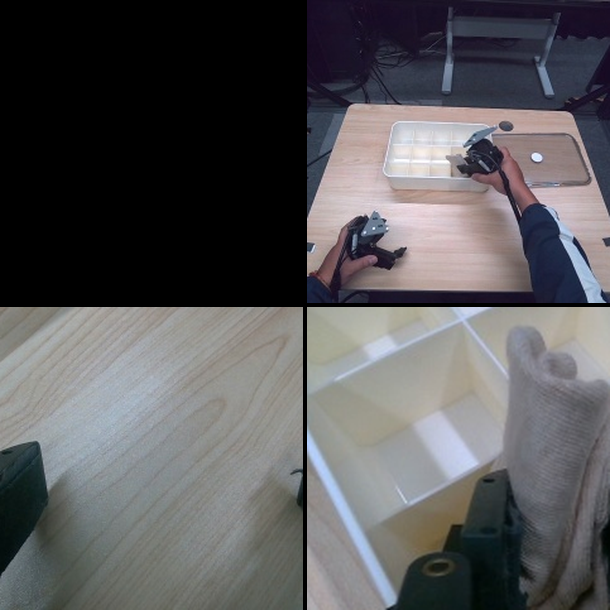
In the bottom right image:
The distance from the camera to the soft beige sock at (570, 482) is 8.1 centimeters.
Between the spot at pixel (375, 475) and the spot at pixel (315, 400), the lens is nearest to the spot at pixel (315, 400).
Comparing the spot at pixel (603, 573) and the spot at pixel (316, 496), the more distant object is the spot at pixel (316, 496).
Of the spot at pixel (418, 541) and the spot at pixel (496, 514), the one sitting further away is the spot at pixel (418, 541).
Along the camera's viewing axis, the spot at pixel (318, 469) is 10.7 centimeters out.
